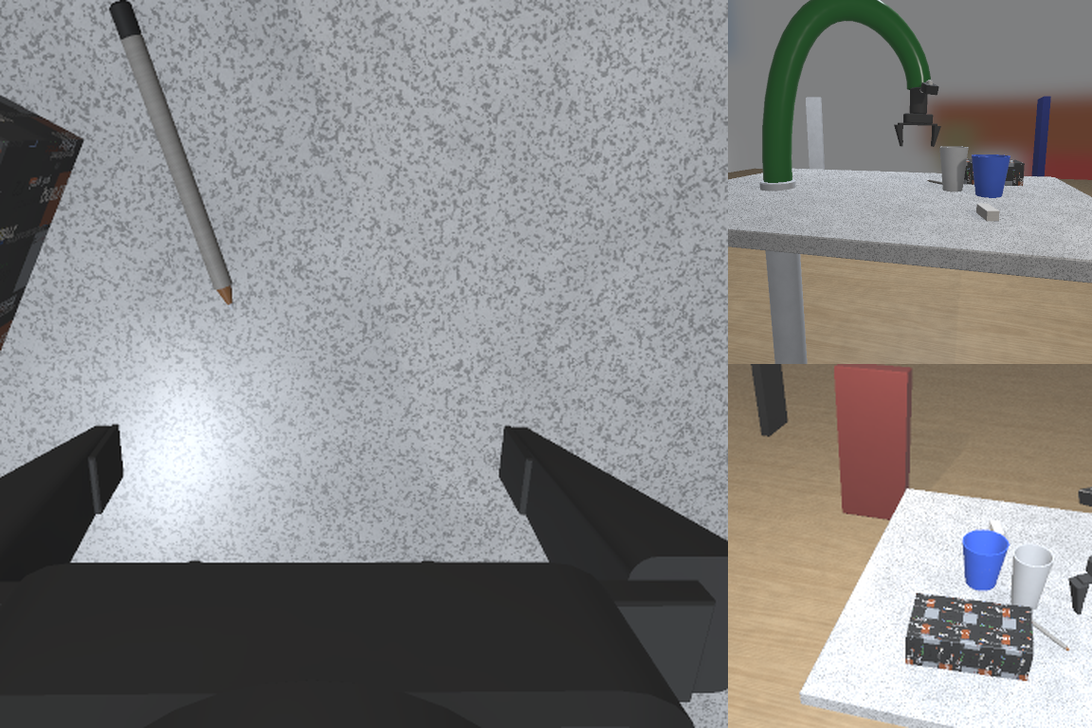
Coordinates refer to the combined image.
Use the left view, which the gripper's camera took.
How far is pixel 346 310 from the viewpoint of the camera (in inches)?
10.42

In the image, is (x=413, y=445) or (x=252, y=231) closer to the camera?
(x=252, y=231)

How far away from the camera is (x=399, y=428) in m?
0.285

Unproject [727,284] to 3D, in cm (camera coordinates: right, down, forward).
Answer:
(15.2, -3.3, 27.6)

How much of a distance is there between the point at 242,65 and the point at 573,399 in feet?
0.635

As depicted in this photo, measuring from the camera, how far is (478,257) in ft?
0.860

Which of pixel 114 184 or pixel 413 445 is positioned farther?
pixel 413 445

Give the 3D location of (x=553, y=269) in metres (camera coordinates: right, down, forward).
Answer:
(0.077, -0.039, 0.267)

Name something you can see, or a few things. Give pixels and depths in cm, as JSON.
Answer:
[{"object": "pen", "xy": [172, 146], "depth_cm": 23.0}]

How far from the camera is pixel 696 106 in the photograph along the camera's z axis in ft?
0.821

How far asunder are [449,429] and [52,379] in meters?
0.173

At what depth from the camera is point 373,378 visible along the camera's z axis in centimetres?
27.6

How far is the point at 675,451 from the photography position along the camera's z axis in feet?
0.989

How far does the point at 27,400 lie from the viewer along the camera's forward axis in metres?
0.265

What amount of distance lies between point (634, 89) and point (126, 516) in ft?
0.906

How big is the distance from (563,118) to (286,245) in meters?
0.116

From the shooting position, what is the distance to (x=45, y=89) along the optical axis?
226 millimetres
